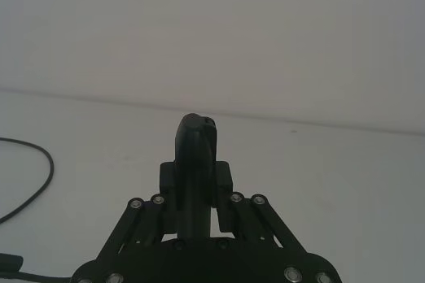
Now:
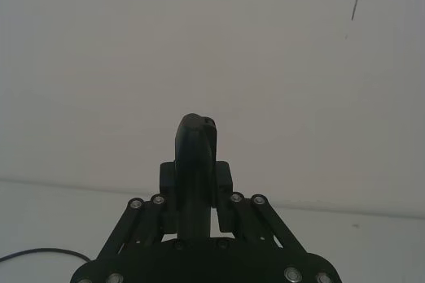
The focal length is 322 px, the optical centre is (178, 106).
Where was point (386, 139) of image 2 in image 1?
[336, 51]
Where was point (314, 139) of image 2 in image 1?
[271, 47]
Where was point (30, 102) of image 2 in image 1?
out of view
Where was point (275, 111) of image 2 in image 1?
[237, 17]
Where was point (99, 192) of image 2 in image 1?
[63, 91]
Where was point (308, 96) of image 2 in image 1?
[270, 3]
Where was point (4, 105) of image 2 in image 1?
out of view
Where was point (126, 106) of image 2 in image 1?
[90, 4]
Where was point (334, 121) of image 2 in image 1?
[291, 30]
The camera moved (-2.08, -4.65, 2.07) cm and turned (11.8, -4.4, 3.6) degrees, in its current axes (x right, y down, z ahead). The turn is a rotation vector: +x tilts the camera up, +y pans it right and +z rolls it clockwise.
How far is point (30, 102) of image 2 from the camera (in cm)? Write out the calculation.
In image 1: out of view, so can't triangulate
Depth by eye ≈ 53.0 cm
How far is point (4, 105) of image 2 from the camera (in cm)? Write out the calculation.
In image 1: out of view, so can't triangulate
Depth by eye ≈ 54.1 cm
